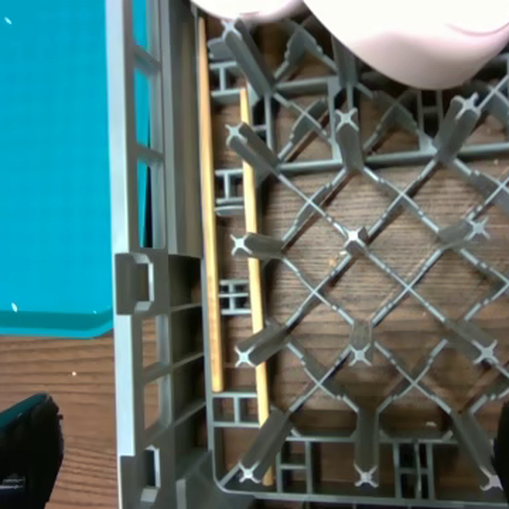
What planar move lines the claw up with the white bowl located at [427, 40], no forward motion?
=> Shift it 58mm to the right and 72mm up.
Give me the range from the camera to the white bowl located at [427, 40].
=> It's about 179mm away.
